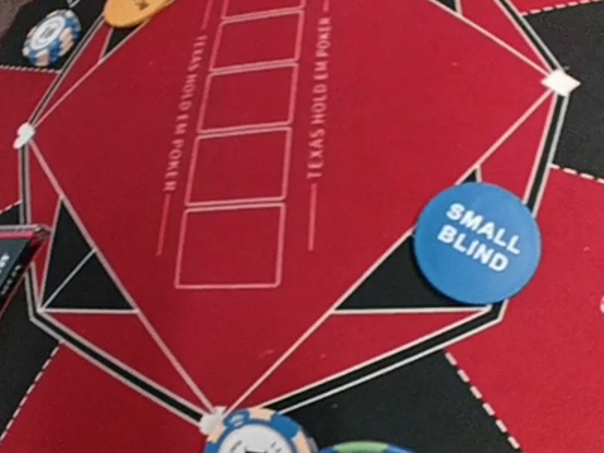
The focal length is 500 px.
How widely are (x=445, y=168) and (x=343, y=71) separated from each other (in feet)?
0.228

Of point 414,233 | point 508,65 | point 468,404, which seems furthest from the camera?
point 508,65

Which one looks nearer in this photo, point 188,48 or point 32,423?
point 32,423

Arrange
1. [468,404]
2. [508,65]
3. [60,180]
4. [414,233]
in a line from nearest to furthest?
[468,404] → [414,233] → [508,65] → [60,180]

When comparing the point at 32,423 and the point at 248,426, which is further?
the point at 32,423

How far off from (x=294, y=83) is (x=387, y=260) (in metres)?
0.098

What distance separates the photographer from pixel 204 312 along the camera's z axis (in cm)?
20.0

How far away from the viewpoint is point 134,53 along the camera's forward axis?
26.9 cm

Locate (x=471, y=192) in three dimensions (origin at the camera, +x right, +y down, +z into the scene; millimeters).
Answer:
(65, -14, 188)

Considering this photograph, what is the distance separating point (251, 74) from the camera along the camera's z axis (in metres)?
0.240

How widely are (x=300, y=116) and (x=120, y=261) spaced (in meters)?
0.104

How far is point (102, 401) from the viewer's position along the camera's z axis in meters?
0.197

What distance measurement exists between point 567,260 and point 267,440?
0.423ft

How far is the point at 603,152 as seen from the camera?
0.184 meters

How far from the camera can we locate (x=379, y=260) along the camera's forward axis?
0.625 ft

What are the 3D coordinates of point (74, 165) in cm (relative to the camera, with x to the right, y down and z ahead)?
(-12.0, -3.3, 24.9)

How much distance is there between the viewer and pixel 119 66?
0.880 ft

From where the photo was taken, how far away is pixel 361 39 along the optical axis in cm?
23.3

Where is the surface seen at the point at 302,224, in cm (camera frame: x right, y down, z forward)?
(0.0, -0.1, 20.4)

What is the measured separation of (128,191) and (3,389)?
4.57 inches

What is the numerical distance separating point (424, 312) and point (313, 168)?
0.076 meters

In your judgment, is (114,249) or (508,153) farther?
(114,249)

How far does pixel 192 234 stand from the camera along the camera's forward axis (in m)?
0.215
